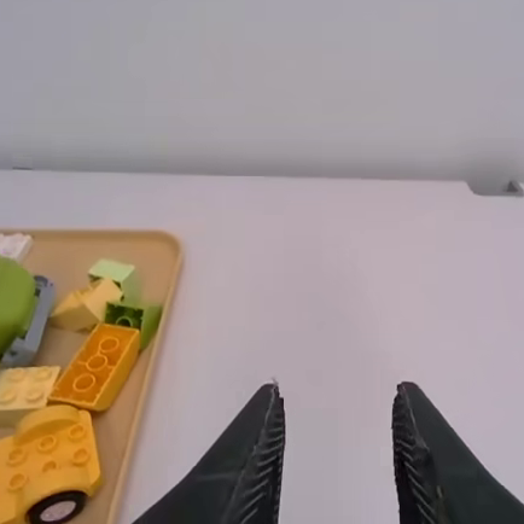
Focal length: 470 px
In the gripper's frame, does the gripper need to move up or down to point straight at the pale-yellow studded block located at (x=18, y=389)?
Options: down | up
down

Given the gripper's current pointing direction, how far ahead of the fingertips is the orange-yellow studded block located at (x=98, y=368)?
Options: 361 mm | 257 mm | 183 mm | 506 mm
183 mm

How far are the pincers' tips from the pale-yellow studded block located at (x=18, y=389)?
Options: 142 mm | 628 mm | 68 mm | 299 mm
299 mm

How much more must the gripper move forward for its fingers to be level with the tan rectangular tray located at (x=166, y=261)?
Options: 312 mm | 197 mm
312 mm

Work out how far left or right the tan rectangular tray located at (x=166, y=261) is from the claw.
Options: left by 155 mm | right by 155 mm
left by 155 mm

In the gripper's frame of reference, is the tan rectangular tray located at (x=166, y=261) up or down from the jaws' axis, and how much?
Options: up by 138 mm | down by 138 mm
down by 138 mm

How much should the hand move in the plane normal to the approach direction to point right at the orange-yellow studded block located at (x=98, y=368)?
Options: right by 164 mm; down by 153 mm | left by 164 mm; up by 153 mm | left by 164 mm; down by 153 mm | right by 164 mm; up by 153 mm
left by 164 mm; down by 153 mm

